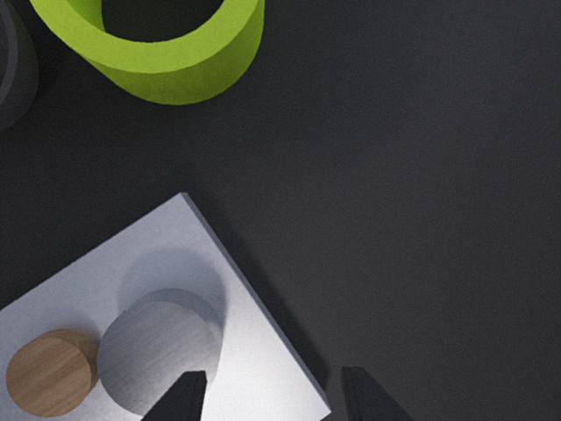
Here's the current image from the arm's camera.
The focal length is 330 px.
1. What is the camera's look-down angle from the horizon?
85 degrees
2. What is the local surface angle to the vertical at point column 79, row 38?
90 degrees
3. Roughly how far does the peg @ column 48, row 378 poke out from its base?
1.1 cm
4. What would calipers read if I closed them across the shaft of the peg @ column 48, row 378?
3.9 cm
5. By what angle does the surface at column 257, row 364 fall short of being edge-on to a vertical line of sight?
90 degrees
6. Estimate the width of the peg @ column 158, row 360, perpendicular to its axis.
5.4 cm
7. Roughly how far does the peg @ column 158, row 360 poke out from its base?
2.2 cm
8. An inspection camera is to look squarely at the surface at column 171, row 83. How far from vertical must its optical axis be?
90 degrees
